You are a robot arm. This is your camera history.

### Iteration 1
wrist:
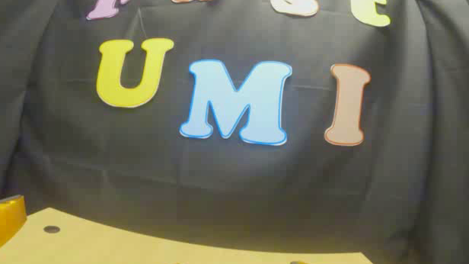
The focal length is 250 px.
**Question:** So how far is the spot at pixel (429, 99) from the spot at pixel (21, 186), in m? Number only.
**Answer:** 2.080

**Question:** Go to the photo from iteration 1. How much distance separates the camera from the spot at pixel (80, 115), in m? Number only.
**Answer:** 1.019


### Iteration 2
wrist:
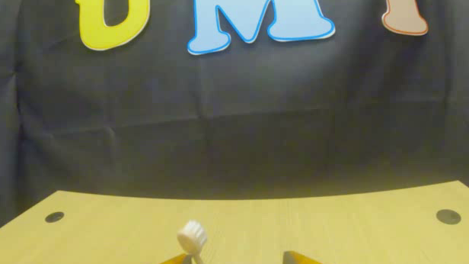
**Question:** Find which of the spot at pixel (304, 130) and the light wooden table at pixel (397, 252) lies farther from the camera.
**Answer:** spot at pixel (304, 130)

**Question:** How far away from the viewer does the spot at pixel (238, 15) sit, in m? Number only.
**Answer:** 0.734


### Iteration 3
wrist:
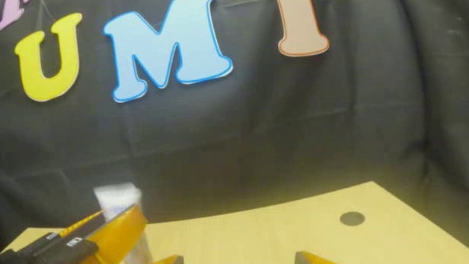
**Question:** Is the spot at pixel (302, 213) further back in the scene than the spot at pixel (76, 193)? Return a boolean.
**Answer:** False

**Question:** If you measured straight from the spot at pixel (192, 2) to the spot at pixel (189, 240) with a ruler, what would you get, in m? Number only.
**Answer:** 0.895

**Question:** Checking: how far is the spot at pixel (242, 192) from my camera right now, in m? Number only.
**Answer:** 0.881

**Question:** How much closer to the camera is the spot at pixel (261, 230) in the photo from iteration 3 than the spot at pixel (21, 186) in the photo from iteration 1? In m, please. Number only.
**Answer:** 0.339


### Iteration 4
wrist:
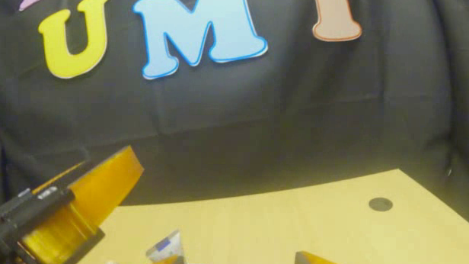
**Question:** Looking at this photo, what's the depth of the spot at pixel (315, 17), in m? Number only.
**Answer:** 0.769


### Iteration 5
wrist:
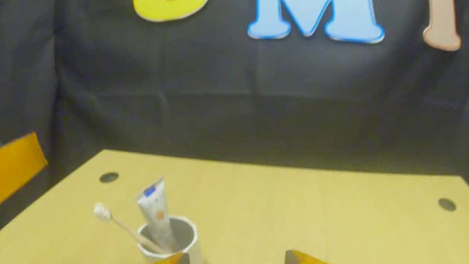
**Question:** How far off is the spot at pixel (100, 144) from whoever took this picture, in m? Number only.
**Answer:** 0.899

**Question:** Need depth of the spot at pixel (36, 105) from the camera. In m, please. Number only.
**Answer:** 0.791

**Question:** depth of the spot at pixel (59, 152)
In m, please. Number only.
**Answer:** 0.856

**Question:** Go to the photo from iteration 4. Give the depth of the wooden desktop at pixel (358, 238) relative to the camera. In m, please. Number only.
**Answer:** 0.441

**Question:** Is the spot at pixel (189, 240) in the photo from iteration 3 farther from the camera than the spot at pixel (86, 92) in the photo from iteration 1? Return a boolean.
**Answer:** False

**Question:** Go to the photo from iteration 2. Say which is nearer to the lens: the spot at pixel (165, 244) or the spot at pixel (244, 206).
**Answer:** spot at pixel (165, 244)

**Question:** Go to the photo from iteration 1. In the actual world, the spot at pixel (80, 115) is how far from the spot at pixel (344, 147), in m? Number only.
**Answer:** 1.187

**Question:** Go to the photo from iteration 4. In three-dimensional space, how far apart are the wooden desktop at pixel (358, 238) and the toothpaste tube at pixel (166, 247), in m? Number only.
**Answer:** 0.405

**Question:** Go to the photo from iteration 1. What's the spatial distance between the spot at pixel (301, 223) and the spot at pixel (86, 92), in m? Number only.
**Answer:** 1.185

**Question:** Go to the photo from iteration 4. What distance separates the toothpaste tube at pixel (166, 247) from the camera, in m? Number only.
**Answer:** 0.258

